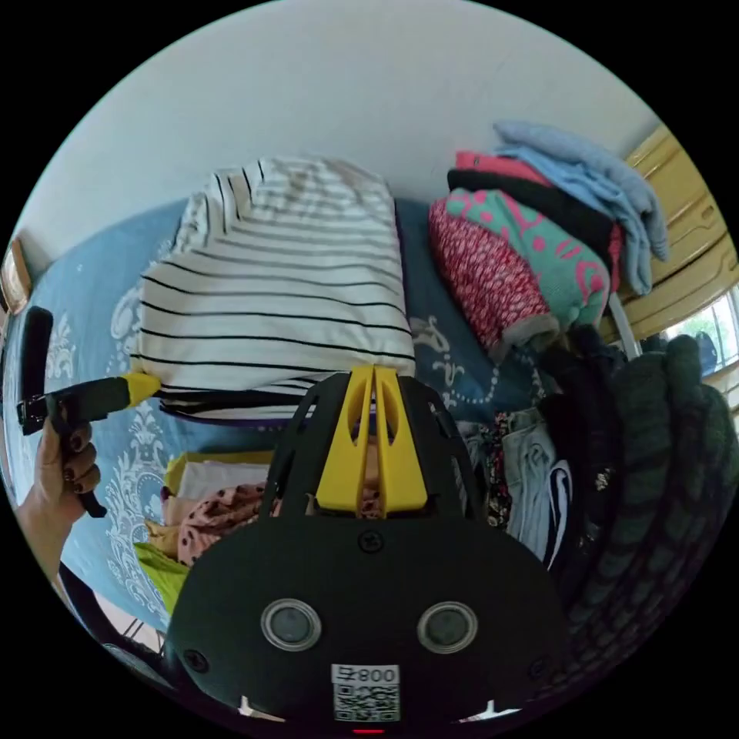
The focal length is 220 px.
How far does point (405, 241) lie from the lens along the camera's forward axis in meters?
0.410

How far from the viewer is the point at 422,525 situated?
4.8 centimetres

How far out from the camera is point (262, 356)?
0.155 m

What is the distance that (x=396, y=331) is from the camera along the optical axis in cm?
18.0

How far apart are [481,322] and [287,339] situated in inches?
13.64

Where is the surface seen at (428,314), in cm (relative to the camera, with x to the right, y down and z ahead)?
(9.8, -10.7, 36.4)

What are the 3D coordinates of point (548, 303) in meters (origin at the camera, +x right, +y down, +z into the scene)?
(0.286, -0.117, 0.271)

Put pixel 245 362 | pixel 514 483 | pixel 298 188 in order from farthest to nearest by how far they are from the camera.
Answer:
pixel 298 188, pixel 514 483, pixel 245 362

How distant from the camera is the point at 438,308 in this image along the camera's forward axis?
0.380m

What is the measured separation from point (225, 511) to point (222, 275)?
0.678 ft

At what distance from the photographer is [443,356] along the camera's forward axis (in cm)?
34.5

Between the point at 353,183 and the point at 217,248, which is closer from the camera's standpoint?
the point at 217,248

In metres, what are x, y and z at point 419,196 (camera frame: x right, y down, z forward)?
(0.134, -0.505, 0.481)

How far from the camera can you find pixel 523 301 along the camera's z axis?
28.7 centimetres

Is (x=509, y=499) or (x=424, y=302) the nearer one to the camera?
(x=509, y=499)

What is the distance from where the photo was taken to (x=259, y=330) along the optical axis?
0.517 ft

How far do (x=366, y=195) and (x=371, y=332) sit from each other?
0.246 m

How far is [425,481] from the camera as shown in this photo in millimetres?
64

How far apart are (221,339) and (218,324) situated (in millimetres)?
16

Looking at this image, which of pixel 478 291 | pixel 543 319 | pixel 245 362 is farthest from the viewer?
pixel 478 291

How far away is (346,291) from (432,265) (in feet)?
1.051

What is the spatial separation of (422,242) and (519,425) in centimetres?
42.8

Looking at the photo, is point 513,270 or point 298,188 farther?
point 513,270
